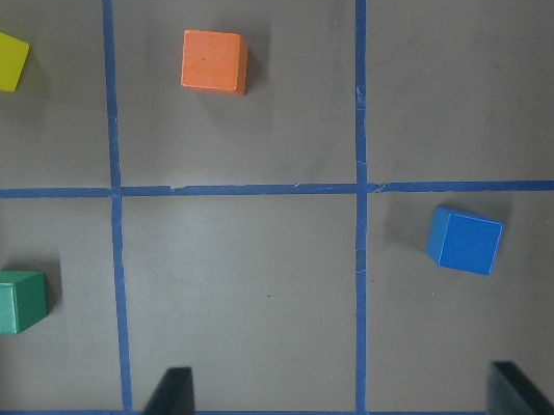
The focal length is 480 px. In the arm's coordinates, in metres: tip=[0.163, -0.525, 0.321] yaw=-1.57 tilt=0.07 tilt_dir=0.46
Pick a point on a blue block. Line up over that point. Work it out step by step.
Blue block: at (464, 240)
Spot straight below the gripper: (324, 243)
Gap right in the picture ~ 0.122 m
Gap up in the picture ~ 0.008 m
Picture right, in the arm's axes = (cos(yaw), sin(yaw)) = (cos(-1.57), sin(-1.57)) = (0.001, -1.000)
Picture up, in the arm's axes = (-sin(yaw), cos(yaw)) = (1.000, 0.001)
Move = gap right * picture right + gap up * picture up = 0.122 * (0.001, -1.000) + 0.008 * (1.000, 0.001) = (0.008, -0.122) m
Target = tip + move = (0.163, -0.525) + (0.008, -0.122) = (0.171, -0.647) m
Length of the move = sqrt(0.008**2 + (-0.122)**2) = 0.122 m
Lined up before moving (within 0.02 m)? 0.122 >= 0.02, so no
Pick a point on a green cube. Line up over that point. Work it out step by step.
Green cube: at (6, 304)
Spot straight below the gripper: (324, 243)
Gap right in the picture ~ -0.297 m
Gap up in the picture ~ -0.048 m
Picture right, in the arm's axes = (cos(yaw), sin(yaw)) = (cos(-1.57), sin(-1.57)) = (0.001, -1.000)
Picture up, in the arm's axes = (-sin(yaw), cos(yaw)) = (1.000, 0.001)
Move = gap right * picture right + gap up * picture up = -0.297 * (0.001, -1.000) + (-0.048) * (1.000, 0.001) = (-0.048, 0.297) m
Target = tip + move = (0.163, -0.525) + (-0.048, 0.297) = (0.115, -0.228) m
Length of the move = sqrt((-0.048)**2 + 0.297**2) = 0.301 m
Lined up before moving (within 0.02 m)? 0.301 >= 0.02, so no
